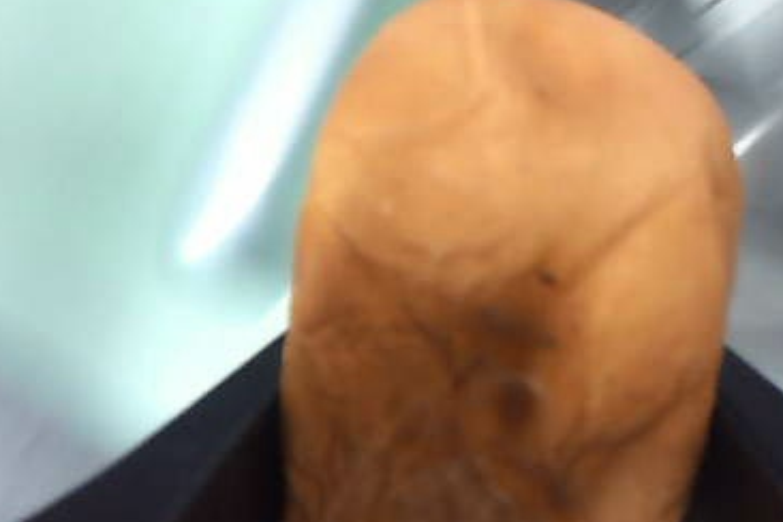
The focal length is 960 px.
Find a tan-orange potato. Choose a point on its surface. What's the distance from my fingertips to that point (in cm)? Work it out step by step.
Where the fingertips would meet: at (489, 354), depth ≈ 12.3 cm
Tan-orange potato: at (518, 232), depth ≈ 9.5 cm
Ahead = object depth - fingertip depth = 9.5 - 12.3 = -2.8 cm
Right of the fingertips ≈ 0.3 cm
Down from the fingertips ≈ -1.9 cm
Total distance = sqrt(ahead^2 + right^2 + down^2) = sqrt((-2.8)^2 + 0.3^2 + (-1.9)^2) = 3.4 cm
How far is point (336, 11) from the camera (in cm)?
22.9
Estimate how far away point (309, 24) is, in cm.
22.9
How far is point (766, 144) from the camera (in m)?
0.215
